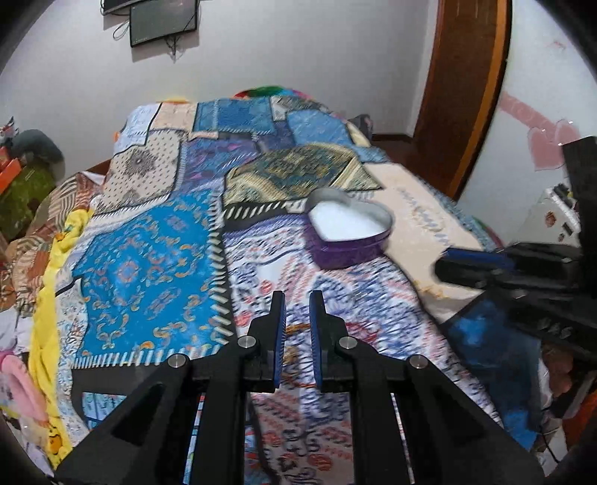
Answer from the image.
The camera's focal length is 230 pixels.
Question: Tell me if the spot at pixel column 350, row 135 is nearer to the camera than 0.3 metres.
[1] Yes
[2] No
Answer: 2

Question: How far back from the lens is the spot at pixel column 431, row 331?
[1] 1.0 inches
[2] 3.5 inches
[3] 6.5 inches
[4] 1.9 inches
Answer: 3

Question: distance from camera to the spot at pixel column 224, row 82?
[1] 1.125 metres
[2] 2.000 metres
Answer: 1

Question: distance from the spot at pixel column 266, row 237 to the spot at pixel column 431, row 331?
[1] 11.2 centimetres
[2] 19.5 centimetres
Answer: 2

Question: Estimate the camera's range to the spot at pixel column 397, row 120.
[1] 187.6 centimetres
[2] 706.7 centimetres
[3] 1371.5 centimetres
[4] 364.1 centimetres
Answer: 1

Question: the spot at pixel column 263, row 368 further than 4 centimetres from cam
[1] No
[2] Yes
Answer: 2

